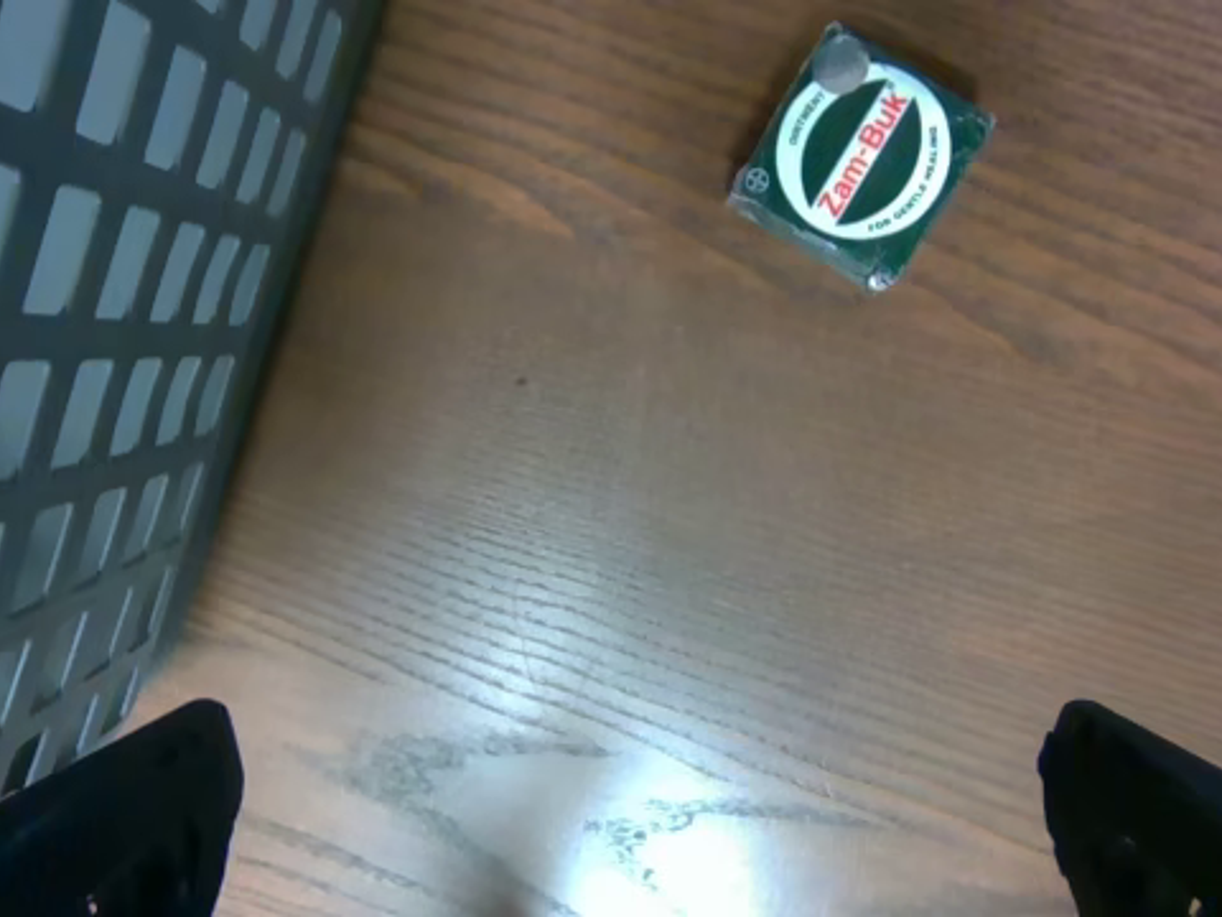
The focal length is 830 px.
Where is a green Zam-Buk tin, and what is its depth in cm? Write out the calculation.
Pixel: (871, 141)
Edges: (807, 247), (913, 72)
Apparent size = sqrt((913 - 807)**2 + (247 - 72)**2) = 205 px
Physical size ~ 6.3 cm
Distance from the camera = focal length * physical size / apparent size = 830 * 6.3 / 205 = 25.5 cm
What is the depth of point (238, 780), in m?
0.098
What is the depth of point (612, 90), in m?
0.292
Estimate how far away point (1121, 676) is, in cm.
30.2
